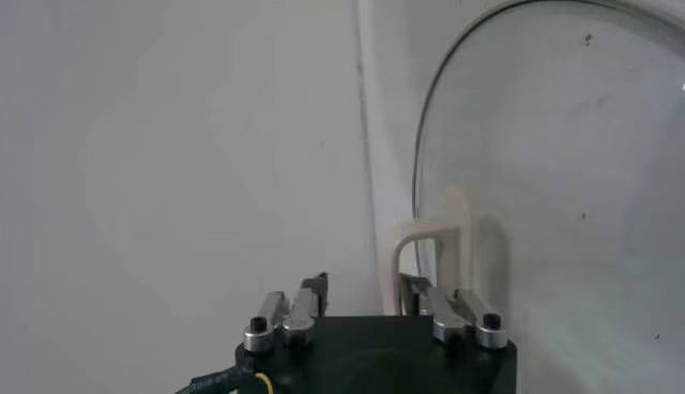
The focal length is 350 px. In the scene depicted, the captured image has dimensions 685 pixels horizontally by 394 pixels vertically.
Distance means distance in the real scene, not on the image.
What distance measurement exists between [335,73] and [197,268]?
37.3 centimetres

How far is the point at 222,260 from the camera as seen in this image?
22.41 inches

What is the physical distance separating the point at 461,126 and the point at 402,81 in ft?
0.427

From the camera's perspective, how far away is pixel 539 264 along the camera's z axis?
0.171 m

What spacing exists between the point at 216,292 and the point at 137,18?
16.33 inches

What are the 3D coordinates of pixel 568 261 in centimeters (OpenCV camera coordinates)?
(9.8, 2.5, 15.2)

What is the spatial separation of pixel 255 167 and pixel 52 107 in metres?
0.279

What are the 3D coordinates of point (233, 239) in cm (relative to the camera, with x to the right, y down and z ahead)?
(-17.4, 5.8, 56.3)

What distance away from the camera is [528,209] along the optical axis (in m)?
0.174

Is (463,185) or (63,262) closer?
(463,185)

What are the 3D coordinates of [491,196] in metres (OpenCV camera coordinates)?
(0.086, -0.004, 0.204)

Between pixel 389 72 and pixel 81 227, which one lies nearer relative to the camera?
pixel 389 72

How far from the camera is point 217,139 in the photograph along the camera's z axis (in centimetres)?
51.9

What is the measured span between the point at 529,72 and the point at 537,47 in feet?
0.036

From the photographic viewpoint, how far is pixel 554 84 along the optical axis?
14.5 centimetres

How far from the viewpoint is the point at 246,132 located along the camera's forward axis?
523 mm

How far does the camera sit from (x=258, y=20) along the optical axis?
19.10 inches

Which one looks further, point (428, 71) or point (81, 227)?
point (81, 227)

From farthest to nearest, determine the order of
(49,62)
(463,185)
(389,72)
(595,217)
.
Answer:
(49,62)
(389,72)
(463,185)
(595,217)

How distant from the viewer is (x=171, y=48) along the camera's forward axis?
0.478 m

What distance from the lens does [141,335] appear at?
1.914 ft

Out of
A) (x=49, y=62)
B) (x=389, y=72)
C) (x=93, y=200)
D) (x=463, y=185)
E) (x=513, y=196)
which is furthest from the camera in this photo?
(x=93, y=200)

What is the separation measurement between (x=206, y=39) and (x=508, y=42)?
0.437 meters
